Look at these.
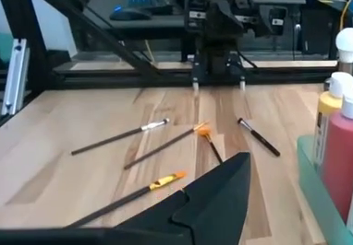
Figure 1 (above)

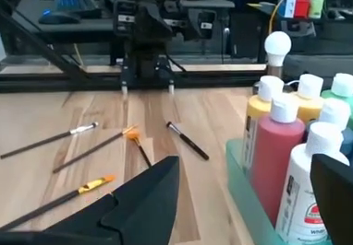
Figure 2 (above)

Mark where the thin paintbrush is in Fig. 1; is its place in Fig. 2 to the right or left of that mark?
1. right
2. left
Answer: 2
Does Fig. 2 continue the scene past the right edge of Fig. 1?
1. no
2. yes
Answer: 2
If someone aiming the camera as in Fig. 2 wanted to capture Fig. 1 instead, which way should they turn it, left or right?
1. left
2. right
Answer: 1
